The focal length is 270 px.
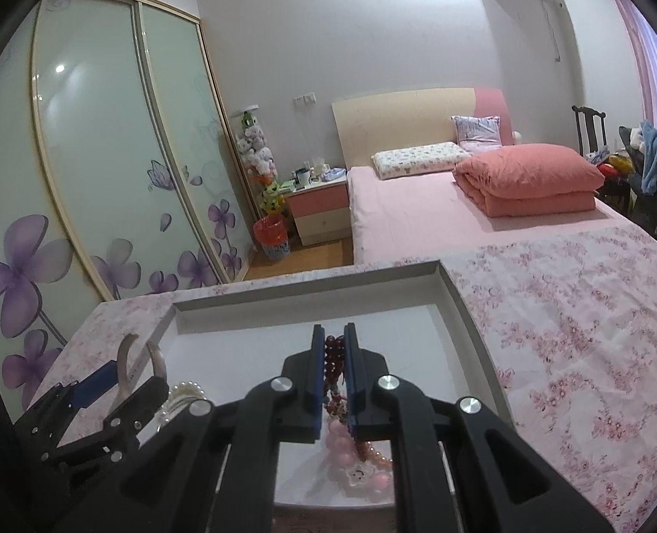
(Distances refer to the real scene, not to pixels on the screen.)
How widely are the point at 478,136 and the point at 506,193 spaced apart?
1135 millimetres

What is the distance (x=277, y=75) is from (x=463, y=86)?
1510 millimetres

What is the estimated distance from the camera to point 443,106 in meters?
1.66

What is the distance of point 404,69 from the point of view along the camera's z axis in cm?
159.2

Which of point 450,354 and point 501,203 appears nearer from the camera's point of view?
point 450,354

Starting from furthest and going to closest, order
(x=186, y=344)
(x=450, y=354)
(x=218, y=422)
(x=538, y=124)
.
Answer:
1. (x=538, y=124)
2. (x=186, y=344)
3. (x=450, y=354)
4. (x=218, y=422)

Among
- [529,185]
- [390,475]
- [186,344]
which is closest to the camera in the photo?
[390,475]

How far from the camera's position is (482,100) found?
1.56 meters

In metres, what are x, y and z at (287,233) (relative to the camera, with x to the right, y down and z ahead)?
(-0.333, -0.266, 2.139)

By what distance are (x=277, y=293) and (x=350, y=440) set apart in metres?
0.17

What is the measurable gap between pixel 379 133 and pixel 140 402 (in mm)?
2107

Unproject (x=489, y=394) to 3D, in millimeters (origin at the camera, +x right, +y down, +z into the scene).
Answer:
(105, 84, 136)

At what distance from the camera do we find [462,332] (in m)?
0.19

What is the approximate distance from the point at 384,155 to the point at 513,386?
6.106 ft

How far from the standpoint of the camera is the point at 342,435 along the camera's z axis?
148 millimetres

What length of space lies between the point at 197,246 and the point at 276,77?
1.45 metres

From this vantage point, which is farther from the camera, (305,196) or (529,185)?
(305,196)

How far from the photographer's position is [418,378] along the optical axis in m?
0.18

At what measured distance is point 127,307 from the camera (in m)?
0.41

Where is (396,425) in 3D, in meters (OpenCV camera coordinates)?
(0.019, 0.044, 0.062)

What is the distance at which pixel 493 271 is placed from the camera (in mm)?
260

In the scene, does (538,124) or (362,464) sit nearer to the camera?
(362,464)

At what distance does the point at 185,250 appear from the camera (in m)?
1.36
